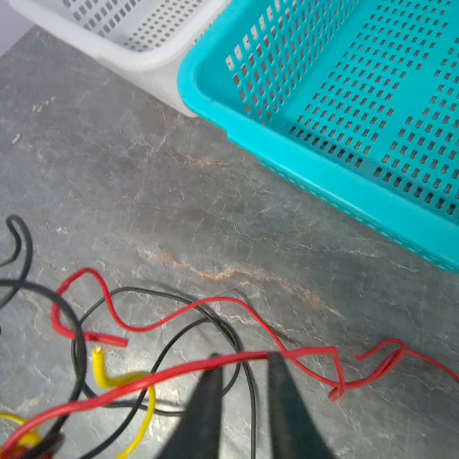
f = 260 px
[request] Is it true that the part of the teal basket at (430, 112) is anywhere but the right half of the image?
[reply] no
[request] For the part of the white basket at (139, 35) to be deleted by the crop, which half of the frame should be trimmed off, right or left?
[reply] left
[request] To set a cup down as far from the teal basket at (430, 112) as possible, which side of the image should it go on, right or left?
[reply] left
